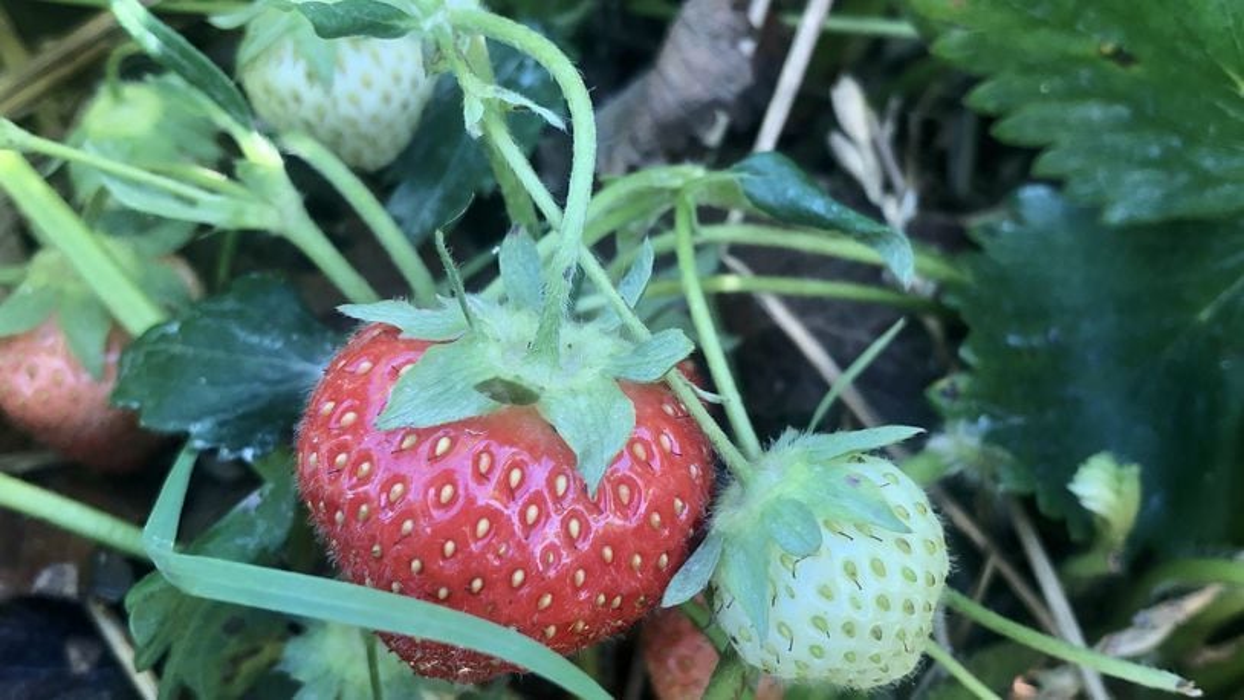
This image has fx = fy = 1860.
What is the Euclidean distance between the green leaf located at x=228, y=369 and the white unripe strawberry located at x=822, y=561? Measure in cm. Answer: ~6.5 centimetres
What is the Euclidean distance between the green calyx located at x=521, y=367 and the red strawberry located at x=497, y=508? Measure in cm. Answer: ~1.2 centimetres
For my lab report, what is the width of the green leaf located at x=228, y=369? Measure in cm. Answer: ~1.6 centimetres
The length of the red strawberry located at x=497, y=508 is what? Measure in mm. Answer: ~33 millimetres
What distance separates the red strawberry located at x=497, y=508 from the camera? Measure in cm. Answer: ~15.1 centimetres
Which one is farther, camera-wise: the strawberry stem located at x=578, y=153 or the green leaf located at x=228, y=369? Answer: the green leaf
